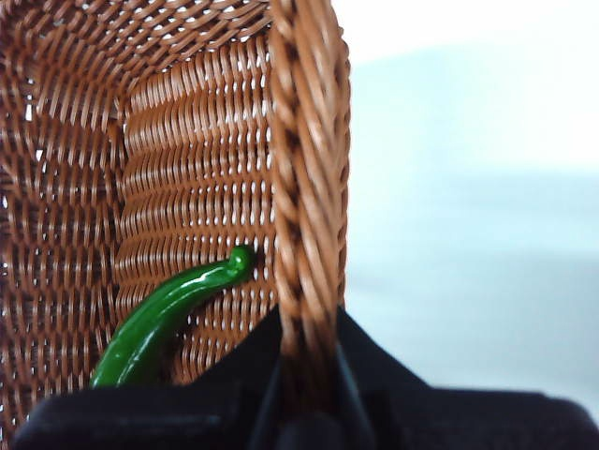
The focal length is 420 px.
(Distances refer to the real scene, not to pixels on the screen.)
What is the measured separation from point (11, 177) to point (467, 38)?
0.294 m

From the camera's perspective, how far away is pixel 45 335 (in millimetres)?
224

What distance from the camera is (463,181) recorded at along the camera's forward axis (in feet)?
0.880

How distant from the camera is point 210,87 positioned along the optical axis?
0.210m

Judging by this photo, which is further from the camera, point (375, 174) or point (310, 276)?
point (375, 174)

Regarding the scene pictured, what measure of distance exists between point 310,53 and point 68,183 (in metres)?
0.194

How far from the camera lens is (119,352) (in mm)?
189

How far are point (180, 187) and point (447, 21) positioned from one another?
0.228 meters

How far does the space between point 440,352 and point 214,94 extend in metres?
0.190

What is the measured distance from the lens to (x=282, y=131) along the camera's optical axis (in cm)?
9.9

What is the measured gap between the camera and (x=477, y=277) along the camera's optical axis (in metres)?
0.249

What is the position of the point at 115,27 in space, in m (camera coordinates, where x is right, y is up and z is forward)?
(-0.095, 0.097, 0.209)

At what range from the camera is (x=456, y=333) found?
0.809ft

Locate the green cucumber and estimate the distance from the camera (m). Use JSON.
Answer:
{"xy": [164, 320], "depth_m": 0.192}

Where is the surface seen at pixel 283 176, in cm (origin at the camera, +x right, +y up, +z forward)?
(-0.6, 1.1, 9.8)

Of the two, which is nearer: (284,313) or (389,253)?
(284,313)

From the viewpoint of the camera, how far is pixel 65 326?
0.758 feet

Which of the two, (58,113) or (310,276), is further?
(58,113)
